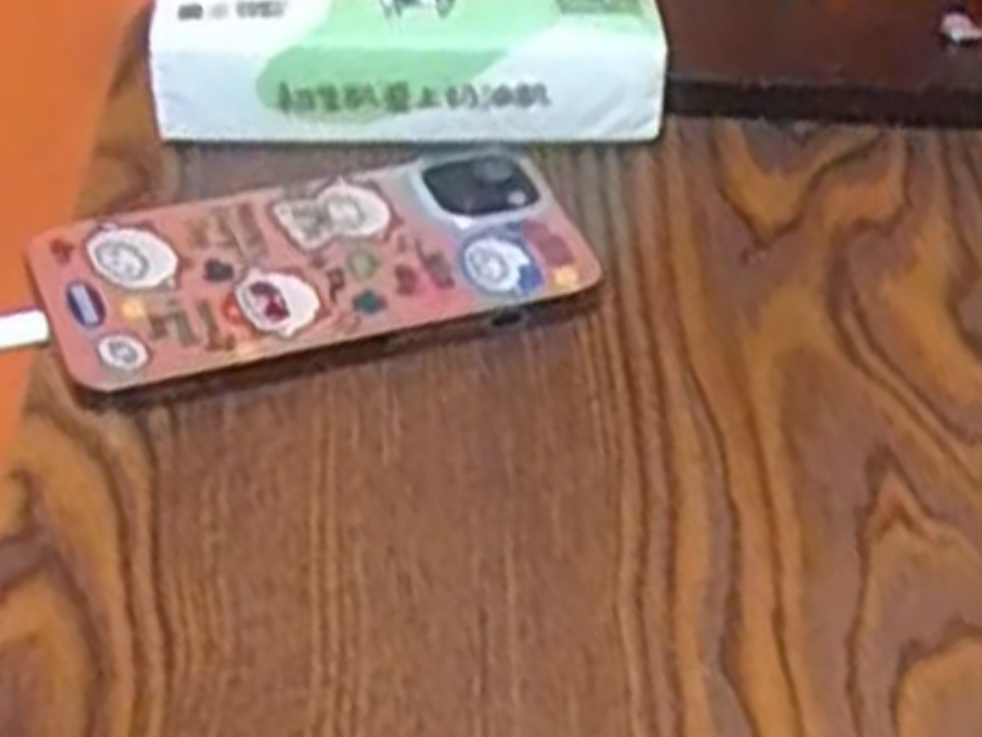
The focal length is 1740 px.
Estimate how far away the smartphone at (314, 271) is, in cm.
45.9
